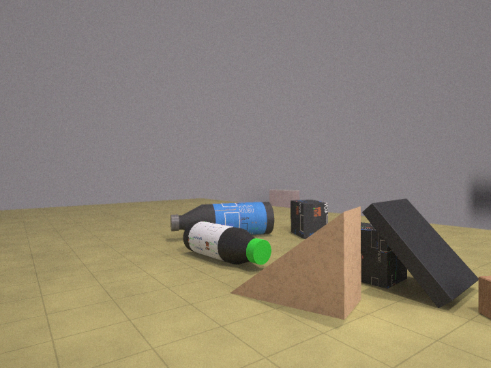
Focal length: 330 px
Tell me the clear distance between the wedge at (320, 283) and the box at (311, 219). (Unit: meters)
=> 0.238
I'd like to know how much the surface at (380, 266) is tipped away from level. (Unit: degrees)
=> 90
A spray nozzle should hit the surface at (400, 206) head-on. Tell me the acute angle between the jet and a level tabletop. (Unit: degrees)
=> 42
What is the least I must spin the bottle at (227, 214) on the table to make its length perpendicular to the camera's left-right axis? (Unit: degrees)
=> 73
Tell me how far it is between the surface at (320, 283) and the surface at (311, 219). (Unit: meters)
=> 0.321
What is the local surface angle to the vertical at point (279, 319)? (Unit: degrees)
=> 90
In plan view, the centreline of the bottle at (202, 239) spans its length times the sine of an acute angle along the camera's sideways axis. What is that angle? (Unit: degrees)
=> 41
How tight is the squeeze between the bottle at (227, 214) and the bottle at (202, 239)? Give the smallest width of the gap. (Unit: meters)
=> 0.061
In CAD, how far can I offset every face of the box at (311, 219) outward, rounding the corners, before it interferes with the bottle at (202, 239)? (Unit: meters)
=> 0.164
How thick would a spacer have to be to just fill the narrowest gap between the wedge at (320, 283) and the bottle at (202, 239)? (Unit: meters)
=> 0.025
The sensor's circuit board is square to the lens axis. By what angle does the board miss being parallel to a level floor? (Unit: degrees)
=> 88
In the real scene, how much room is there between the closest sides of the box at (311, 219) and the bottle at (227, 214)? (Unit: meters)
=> 0.043
